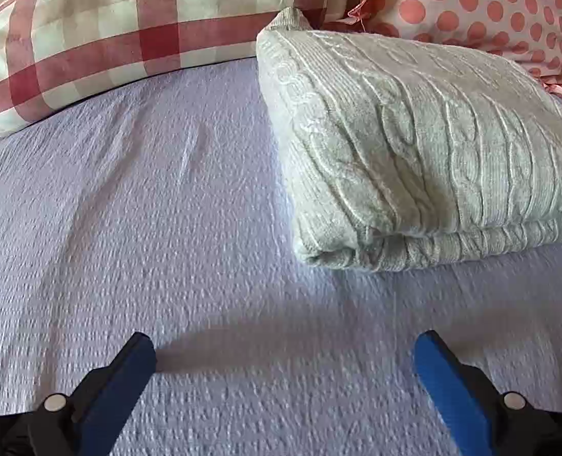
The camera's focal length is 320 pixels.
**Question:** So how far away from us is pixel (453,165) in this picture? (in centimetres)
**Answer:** About 10.9 cm

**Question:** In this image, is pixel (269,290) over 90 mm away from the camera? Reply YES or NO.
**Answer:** YES

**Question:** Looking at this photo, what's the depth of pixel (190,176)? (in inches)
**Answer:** About 6.7 in

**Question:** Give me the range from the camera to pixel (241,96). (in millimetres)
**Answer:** About 224 mm

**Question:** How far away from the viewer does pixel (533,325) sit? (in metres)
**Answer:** About 0.111 m

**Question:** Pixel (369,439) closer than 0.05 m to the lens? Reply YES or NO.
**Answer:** NO

